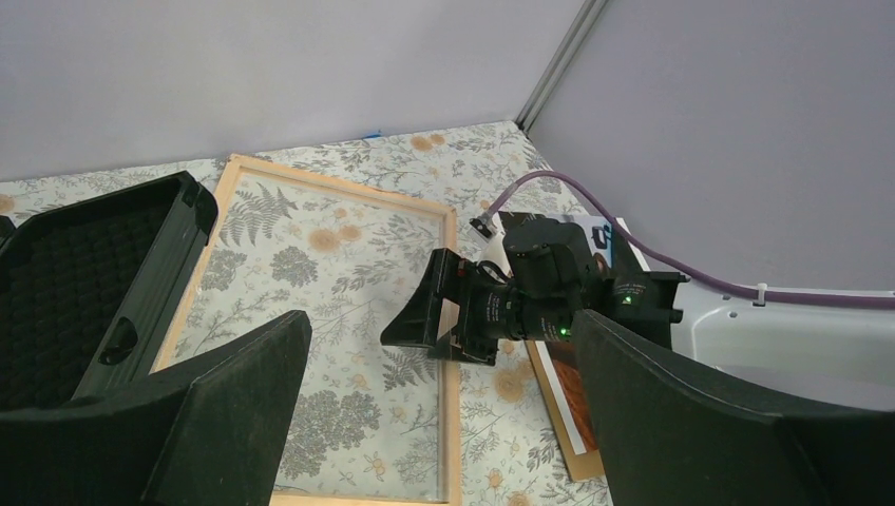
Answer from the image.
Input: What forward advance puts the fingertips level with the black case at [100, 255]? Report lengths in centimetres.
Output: 17.5 cm
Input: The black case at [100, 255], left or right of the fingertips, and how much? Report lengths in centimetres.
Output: left: 30.7 cm
